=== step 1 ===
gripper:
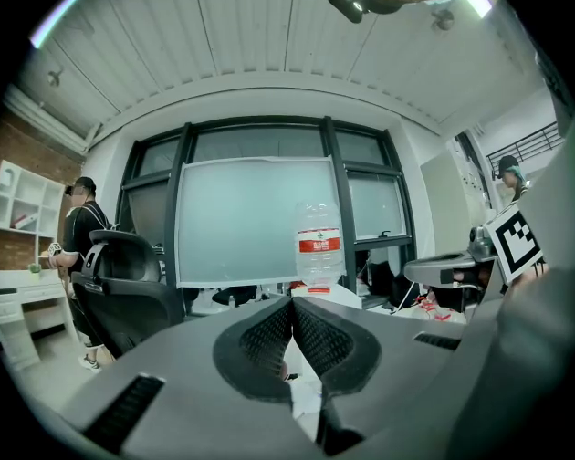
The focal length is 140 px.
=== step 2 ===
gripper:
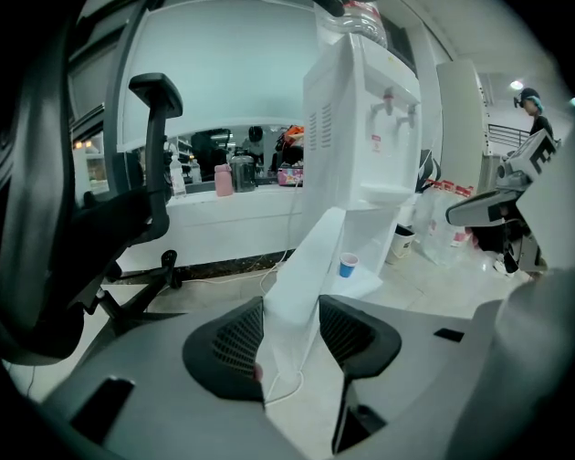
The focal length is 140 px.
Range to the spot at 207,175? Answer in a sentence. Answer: I'd estimate 788mm.
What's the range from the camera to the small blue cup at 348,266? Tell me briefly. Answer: Looks like 472mm.
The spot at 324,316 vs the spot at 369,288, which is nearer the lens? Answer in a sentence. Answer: That would be the spot at 324,316.
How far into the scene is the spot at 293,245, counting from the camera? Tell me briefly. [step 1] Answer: Looks like 1178mm.
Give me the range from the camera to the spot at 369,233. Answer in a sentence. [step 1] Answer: The depth is 1232mm.
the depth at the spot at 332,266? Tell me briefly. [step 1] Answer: About 593mm from the camera.
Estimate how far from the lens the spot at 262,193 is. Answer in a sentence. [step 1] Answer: The depth is 1222mm.
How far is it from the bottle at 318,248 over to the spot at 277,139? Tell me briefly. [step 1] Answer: Roughly 1386mm in a straight line.
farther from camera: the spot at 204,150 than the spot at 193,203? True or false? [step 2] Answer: true
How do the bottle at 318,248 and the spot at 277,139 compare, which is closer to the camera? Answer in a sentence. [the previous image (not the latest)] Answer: The bottle at 318,248 sits closer.
